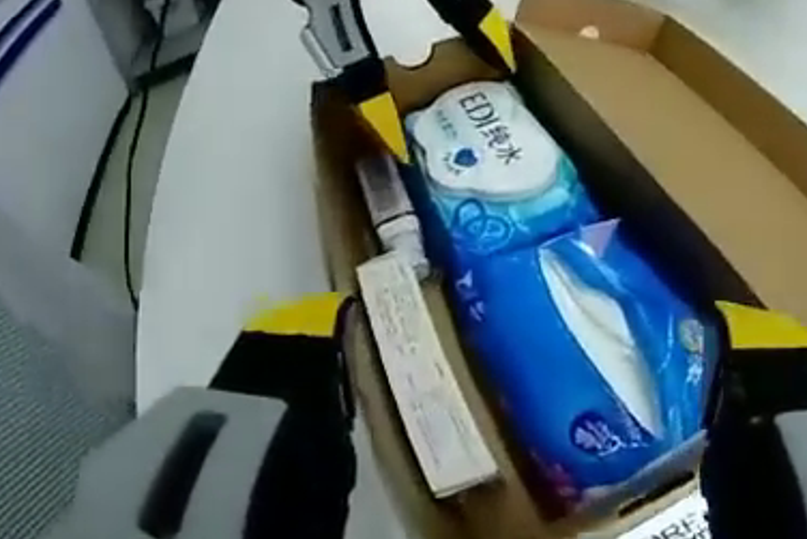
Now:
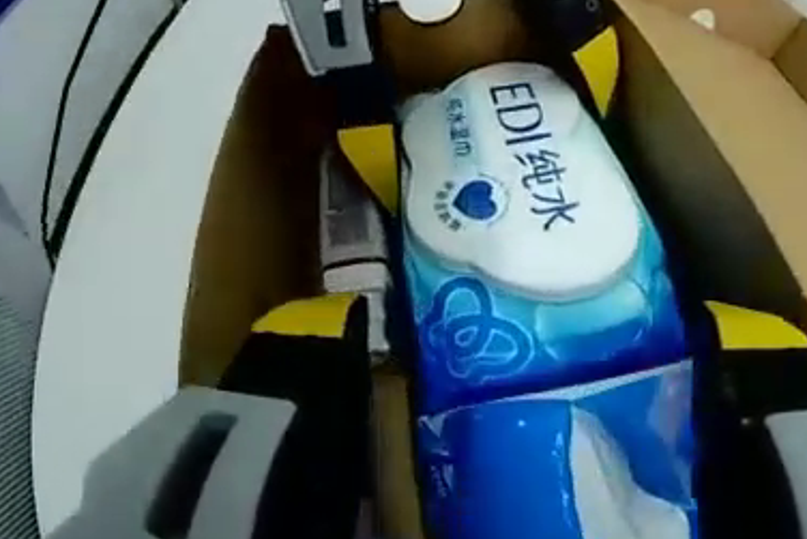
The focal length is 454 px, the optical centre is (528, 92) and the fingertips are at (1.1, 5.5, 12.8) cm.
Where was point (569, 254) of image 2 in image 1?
[521, 174]
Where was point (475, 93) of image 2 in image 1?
[450, 104]
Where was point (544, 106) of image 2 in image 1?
[493, 103]
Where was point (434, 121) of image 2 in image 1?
[430, 124]
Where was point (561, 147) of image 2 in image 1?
[507, 123]
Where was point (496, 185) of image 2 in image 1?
[475, 148]
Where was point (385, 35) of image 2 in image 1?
[387, 74]
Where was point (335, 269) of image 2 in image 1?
[383, 225]
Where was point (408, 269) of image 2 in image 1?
[435, 201]
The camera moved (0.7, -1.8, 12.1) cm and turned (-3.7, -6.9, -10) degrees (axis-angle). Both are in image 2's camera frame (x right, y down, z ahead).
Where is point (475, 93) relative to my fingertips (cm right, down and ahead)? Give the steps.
In image 1: (450, 104)
Lens distortion: small
Without the rotation = (450, 104) rotated by (3.7, 6.9, 10) degrees = (507, 66)
Shift in x = 507 - 475 = 32 px
Pixels from centre = 507 - 528 = -21 px
Depth = (focal length * move right - pixels from centre * move ahead) / shift = (454 * 0.7 - (-21) * 12.1) / 32 = (317.8 - (-254.1)) / 32 = 571.9 / 32 = 17.9 cm
Right of the camera = (x - centre x) * depth / focal length = (475 - 528) * 17.9 / 454 = -2.1 cm
Down from the camera = (y - centre y) * depth / focal length = (93 - 92) * 17.9 / 454 = 0.0 cm
Offset = (right, down, depth) - fingertips = (-2.1, 0.0, 17.9) - (1.1, 5.5, 12.8) = (-3.2, -5.5, 5.1) cm
Would the fingertips close on that exact spot? no
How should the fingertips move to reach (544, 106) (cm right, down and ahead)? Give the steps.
In image 1: (493, 103)
Lens distortion: small
Without the rotation = (493, 103) rotated by (3.7, 6.9, 10) degrees = (549, 72)
Shift in y = 72 - 106 = -34 px
Pixels from centre = 72 - 92 = -20 px
Depth = (focal length * move down - pixels from centre * move ahead) / shift = (454 * (-1.8) - (-20) * 12.1) / (-34) = (-817.2 - (-242)) / (-34) = -575.2 / (-34) = 16.9 cm
Right of the camera = (x - centre x) * depth / focal length = (544 - 528) * 16.9 / 454 = 0.6 cm
Down from the camera = (y - centre y) * depth / focal length = (106 - 92) * 16.9 / 454 = 0.5 cm
Offset = (right, down, depth) - fingertips = (0.6, 0.5, 16.9) - (1.1, 5.5, 12.8) = (-0.5, -5.0, 4.1) cm
Would the fingertips close on that exact spot? no
